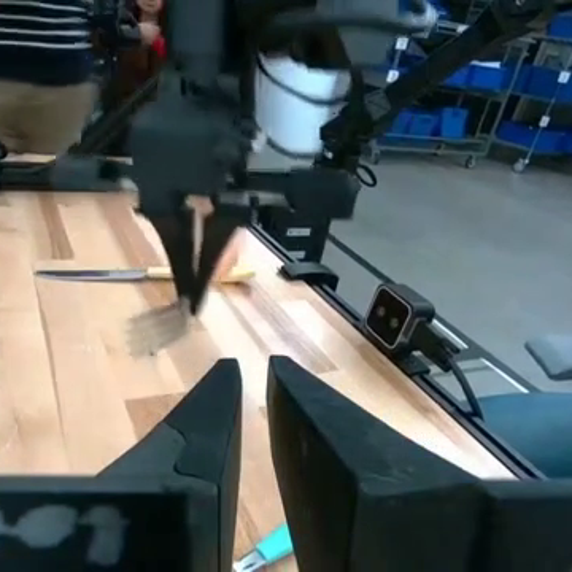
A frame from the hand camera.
> If this scene were split into depth-ordered layers for compositing, would the layer for the knife at pixel (x=153, y=270) sit below the layer for the teal handle at pixel (x=274, y=548)?
yes
> Consider two claims. First: the knife at pixel (x=153, y=270) is farther from the lens than the teal handle at pixel (x=274, y=548). Second: the teal handle at pixel (x=274, y=548) is farther from the lens than the knife at pixel (x=153, y=270). Which one is correct, the first claim or the second claim?
the first claim
> Does nudging the teal handle at pixel (x=274, y=548) on its right side, as the camera sees it, move it farther or closer, relative to the knife at pixel (x=153, y=270)?
closer
> To narrow the gap between the teal handle at pixel (x=274, y=548) and the knife at pixel (x=153, y=270) by nudging only the knife at pixel (x=153, y=270), which side of the knife at pixel (x=153, y=270) do you touch, right or left, in the camera's view?
left
